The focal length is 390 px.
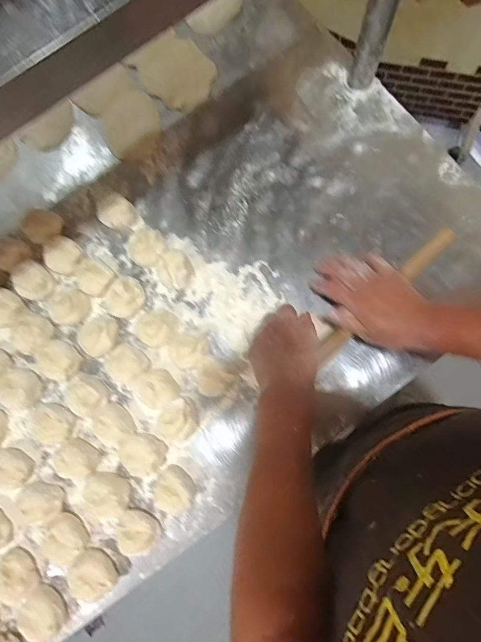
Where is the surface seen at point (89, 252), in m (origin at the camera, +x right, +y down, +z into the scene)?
(-0.218, -0.099, 0.559)

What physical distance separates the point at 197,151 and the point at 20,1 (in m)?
0.318

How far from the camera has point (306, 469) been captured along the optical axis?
0.349 metres

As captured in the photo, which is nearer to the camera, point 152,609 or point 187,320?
point 187,320

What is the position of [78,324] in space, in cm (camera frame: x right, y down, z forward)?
(-22.6, 0.5, 54.2)

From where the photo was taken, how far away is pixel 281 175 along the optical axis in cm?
57.3

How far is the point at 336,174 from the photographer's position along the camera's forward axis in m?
0.570

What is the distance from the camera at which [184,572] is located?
1.248 meters

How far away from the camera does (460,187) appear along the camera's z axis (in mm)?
552

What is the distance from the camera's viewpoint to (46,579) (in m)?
0.476

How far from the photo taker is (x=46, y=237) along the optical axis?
54.4 centimetres

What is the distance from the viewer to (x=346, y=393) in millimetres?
503

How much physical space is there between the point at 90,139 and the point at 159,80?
5.42 inches

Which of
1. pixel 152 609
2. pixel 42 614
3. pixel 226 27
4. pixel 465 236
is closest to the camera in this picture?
pixel 42 614

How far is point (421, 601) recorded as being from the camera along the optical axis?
0.199 m

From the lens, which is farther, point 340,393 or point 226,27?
point 226,27

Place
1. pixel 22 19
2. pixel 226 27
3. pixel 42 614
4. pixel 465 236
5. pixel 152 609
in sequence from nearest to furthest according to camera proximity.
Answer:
pixel 22 19 → pixel 42 614 → pixel 465 236 → pixel 226 27 → pixel 152 609

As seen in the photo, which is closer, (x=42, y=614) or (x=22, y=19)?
(x=22, y=19)

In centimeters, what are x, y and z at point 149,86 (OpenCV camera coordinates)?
(-13.7, -35.2, 58.5)

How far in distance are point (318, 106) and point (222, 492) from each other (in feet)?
1.857

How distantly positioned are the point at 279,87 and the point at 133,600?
1.389 meters

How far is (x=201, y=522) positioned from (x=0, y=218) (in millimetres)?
508

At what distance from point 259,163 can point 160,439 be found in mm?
416
